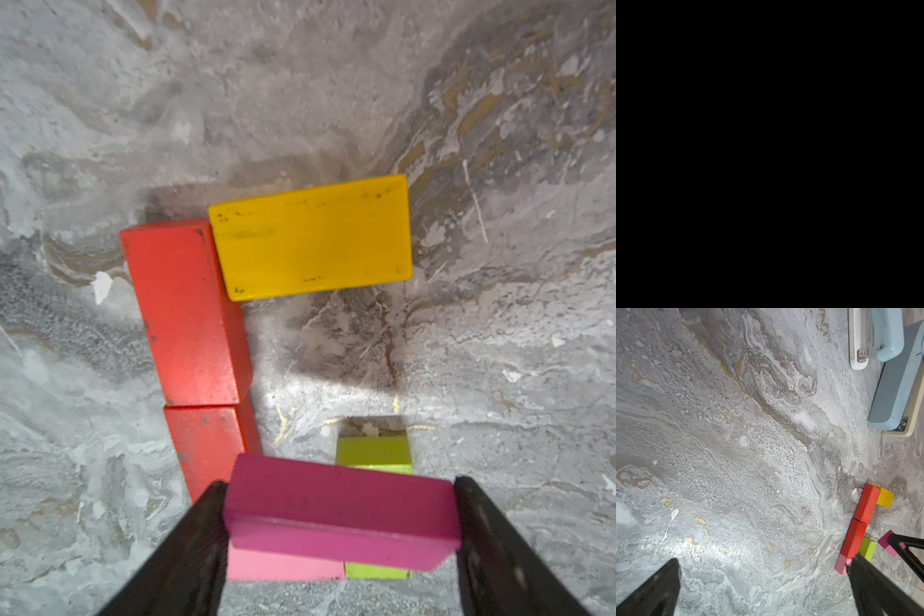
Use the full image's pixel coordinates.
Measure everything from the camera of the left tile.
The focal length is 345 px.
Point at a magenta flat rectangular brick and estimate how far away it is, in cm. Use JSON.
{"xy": [339, 511], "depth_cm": 8.3}
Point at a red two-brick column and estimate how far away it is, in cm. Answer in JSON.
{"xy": [189, 346], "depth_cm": 11.8}
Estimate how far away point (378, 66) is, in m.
0.10
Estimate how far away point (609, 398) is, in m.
0.13
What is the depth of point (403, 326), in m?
0.13
